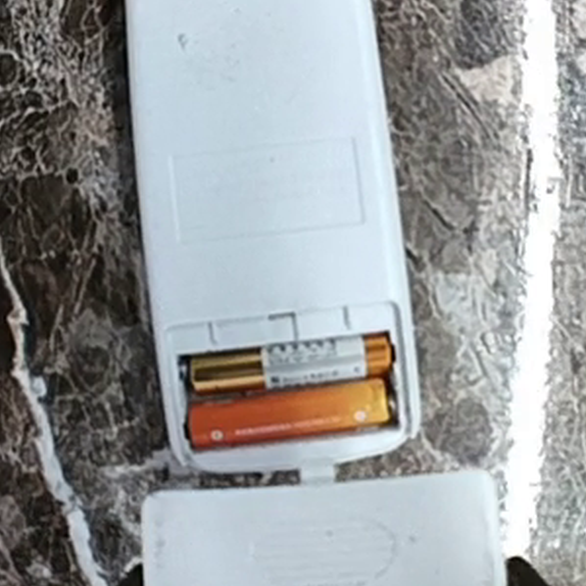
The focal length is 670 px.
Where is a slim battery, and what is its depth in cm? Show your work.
Location: (322, 410)
Endpoints: (190, 428), (388, 402)
Size in the image = √((388 - 190)² + (428 - 402)²) = 200 px
Actual size ≈ 4.2 cm
Depth = focal length · actual size / size in the image = 670 · 4.2 / 200 = 14.1 cm
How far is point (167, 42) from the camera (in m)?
0.135
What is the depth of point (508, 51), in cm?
15.8
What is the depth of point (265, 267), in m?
0.136
